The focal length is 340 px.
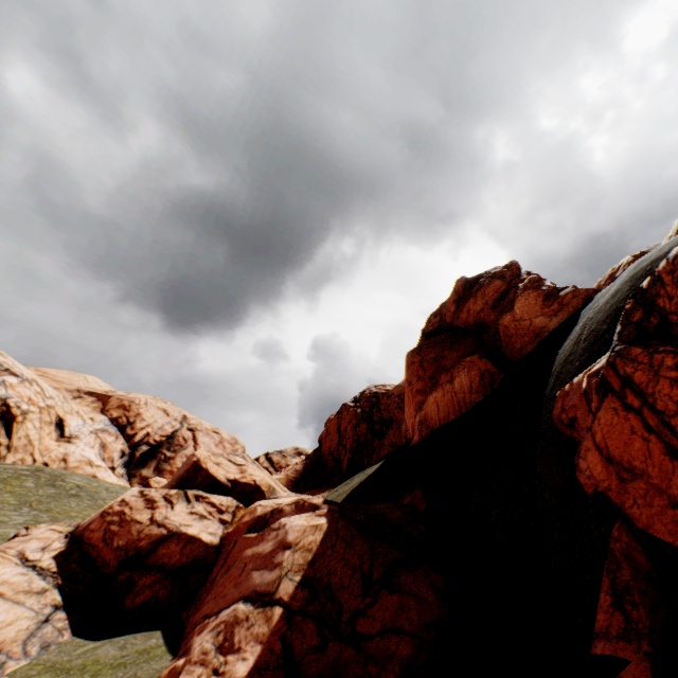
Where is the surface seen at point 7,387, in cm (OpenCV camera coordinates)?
(-3394, 494, 3475)

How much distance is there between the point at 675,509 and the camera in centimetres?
491

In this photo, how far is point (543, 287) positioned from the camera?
1619 centimetres

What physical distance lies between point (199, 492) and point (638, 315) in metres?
18.5

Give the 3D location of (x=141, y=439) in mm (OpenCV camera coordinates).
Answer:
(-30834, 15624, 52906)

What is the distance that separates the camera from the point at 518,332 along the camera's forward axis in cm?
1706

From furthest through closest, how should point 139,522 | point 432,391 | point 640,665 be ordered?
point 432,391 → point 139,522 → point 640,665

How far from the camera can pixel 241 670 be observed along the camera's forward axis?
714 centimetres

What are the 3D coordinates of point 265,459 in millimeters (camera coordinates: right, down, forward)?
(-14674, 23964, 67562)

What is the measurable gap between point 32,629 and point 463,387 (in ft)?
63.2

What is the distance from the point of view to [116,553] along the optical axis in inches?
507

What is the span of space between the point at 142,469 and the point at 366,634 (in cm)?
5764

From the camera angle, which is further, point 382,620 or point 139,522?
point 139,522

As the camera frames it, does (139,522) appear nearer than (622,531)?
No

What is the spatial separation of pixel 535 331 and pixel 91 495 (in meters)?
35.2

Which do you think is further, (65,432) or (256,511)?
(65,432)

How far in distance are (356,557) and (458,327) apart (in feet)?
51.3

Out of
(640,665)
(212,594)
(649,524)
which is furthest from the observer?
(212,594)

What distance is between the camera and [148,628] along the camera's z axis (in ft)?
37.2

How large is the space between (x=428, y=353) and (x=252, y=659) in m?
17.4

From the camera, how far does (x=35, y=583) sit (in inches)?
456

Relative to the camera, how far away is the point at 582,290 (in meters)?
14.5

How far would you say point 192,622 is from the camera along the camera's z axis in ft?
34.7
